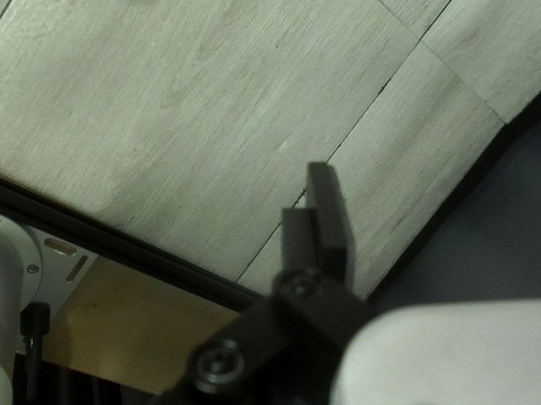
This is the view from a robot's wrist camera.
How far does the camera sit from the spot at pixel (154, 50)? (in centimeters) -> 43.0
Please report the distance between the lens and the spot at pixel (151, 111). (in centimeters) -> 45.3
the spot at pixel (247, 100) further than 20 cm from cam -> Yes
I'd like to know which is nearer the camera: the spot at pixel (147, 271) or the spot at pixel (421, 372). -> spot at pixel (421, 372)
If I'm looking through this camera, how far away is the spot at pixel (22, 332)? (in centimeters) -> 49.1
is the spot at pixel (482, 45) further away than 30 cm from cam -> Yes
